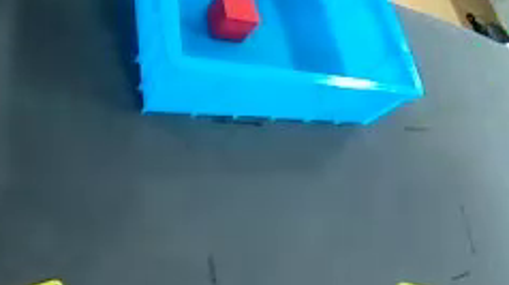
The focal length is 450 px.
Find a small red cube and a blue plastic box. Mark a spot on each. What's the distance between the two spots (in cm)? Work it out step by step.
Small red cube: at (234, 13), depth ~ 33.9 cm
Blue plastic box: at (324, 61), depth ~ 41.4 cm
Difference across the image ~ 8.9 cm
Depth difference = 41.4 - 33.9 = 7.5 cm
Straight-line distance = sqrt(difference across the image**2 + depth difference**2) = sqrt(8.9**2 + 7.5**2) = 11.6 cm
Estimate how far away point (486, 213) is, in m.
0.452
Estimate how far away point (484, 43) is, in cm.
65.0
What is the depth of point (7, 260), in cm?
22.3
